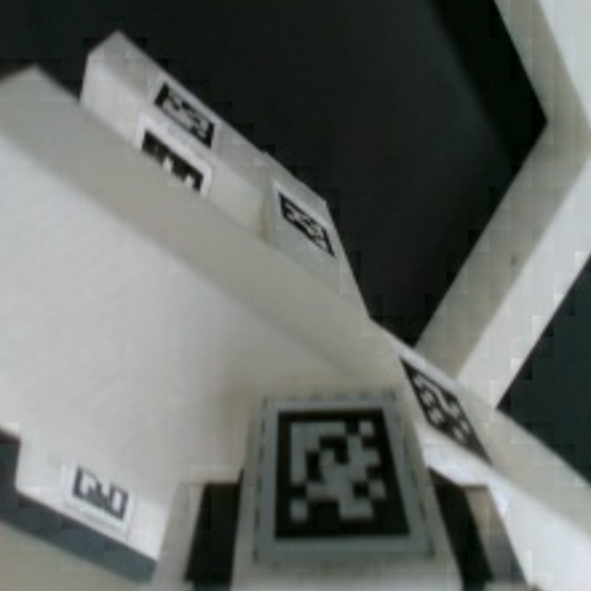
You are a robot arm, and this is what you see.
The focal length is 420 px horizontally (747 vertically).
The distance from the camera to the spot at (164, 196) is 9.5 centimeters.
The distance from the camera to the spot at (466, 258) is 19.5 centimeters.
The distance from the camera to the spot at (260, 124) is 17.2 centimeters.
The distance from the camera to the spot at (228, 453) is 9.2 centimeters.
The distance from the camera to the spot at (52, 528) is 20.4 centimeters.
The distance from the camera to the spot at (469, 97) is 17.9 centimeters.
